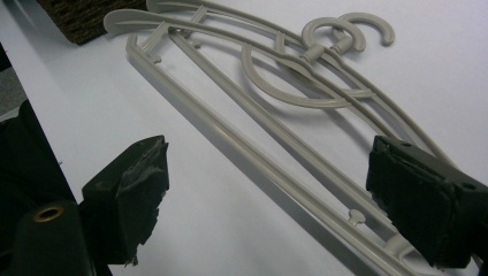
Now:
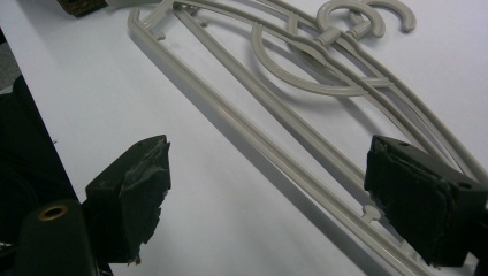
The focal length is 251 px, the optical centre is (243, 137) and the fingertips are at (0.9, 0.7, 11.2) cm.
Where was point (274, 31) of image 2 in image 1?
[262, 50]
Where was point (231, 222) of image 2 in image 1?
[227, 231]
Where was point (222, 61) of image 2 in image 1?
[216, 80]
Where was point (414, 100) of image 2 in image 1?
[395, 109]
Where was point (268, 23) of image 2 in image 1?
[257, 43]
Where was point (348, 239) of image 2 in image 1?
[336, 243]
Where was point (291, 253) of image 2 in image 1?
[284, 258]
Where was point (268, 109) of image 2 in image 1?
[260, 124]
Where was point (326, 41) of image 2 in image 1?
[310, 58]
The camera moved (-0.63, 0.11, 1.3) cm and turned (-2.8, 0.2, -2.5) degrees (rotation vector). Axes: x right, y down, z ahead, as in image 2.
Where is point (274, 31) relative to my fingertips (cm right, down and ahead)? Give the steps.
Match in image 1: (262, 50)
Lens distortion: small
Corrected for the turn = (262, 50) rotated by (2.8, -0.2, 2.5) degrees = (266, 37)
Shift in x = 266 - 274 = -8 px, too small to triangulate
Depth by eye: about 23.8 cm
Right of the camera = (x - centre x) * depth / focal length = (274 - 243) * 23.8 / 251 = 2.9 cm
Down from the camera = (y - centre y) * depth / focal length = (31 - 137) * 23.8 / 251 = -10.1 cm
Offset = (right, down, depth) - fingertips = (2.9, -10.1, 23.8) - (0.9, 0.7, 11.2) = (2.0, -10.8, 12.6) cm
Between the fingers? no
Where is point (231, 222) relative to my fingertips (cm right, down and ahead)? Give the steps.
Match in image 1: (227, 231)
Lens distortion: small
Corrected for the turn = (227, 231) rotated by (2.8, -0.2, 2.5) degrees = (223, 216)
Shift in x = 223 - 231 = -8 px, too small to triangulate
Depth by eye: about 16.8 cm
Right of the camera = (x - centre x) * depth / focal length = (231 - 243) * 16.8 / 251 = -0.8 cm
Down from the camera = (y - centre y) * depth / focal length = (222 - 137) * 16.8 / 251 = 5.7 cm
Offset = (right, down, depth) - fingertips = (-0.8, 5.7, 16.8) - (0.9, 0.7, 11.2) = (-1.7, 5.0, 5.6) cm
Between the fingers? no
